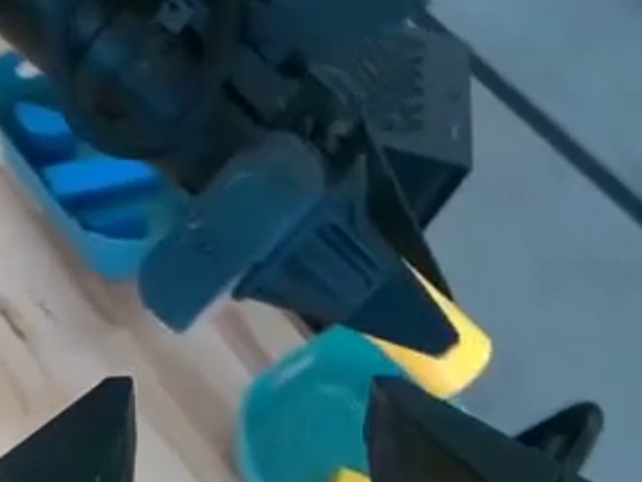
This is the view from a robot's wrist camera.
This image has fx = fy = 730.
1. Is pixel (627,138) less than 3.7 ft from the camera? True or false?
False.
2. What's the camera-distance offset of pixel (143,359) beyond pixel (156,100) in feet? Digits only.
0.5
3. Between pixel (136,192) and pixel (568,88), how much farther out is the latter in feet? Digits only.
5.8
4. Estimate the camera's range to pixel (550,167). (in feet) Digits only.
6.5
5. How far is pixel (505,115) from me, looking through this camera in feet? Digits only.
6.8
